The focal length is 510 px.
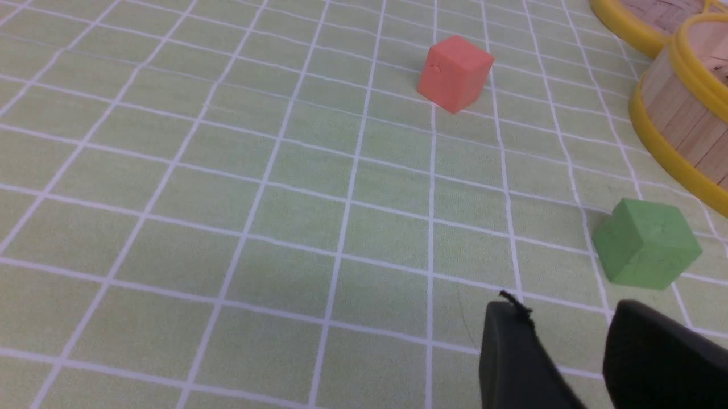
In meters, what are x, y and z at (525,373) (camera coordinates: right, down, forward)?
(0.027, 0.027, 0.087)

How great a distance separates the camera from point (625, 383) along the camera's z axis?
4.14 inches

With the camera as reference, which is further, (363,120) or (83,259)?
(363,120)

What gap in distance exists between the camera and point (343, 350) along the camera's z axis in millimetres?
233

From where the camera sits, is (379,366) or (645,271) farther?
(645,271)

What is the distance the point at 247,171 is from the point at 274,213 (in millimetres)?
35

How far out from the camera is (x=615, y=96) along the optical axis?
44.9 cm

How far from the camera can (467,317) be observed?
260 millimetres

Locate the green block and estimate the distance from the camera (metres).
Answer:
(646, 245), 0.278 metres

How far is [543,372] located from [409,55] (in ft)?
1.199

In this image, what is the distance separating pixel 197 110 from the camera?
317mm

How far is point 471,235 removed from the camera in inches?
11.78

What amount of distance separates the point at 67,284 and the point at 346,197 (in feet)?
0.471

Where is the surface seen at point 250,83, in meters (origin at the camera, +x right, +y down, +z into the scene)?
(-0.079, -0.086, 0.348)

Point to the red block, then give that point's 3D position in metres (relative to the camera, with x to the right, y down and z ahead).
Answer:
(455, 74), at (0.061, -0.095, 0.356)

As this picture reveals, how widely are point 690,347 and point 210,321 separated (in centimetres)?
18.6

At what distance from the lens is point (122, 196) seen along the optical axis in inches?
10.32

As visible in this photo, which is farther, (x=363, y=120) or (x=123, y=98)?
(x=363, y=120)

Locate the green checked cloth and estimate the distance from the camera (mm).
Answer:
[227, 227], 264 mm

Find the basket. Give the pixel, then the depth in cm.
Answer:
[682,130], 37.3 cm

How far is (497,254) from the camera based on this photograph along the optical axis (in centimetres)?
29.4
